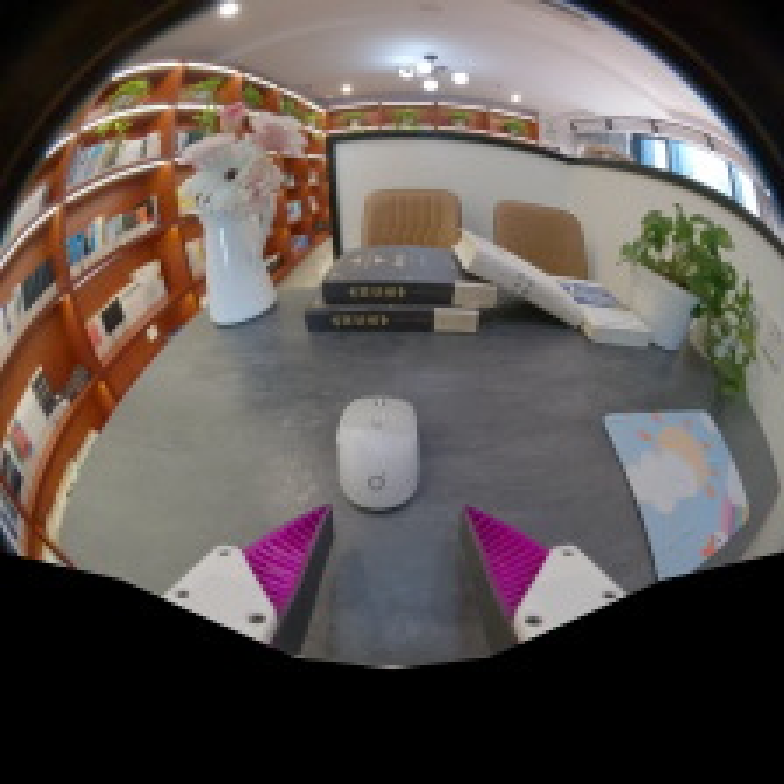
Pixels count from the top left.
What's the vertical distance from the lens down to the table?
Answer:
about 20.8 cm
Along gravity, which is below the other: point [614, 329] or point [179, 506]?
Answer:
point [179, 506]
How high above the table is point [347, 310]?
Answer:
about 3.1 cm
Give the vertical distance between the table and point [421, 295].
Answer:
about 4.5 cm
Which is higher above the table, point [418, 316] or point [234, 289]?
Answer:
point [234, 289]
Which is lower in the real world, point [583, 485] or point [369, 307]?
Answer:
point [583, 485]
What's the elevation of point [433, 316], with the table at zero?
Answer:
about 2.3 cm
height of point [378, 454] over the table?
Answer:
about 3.6 cm
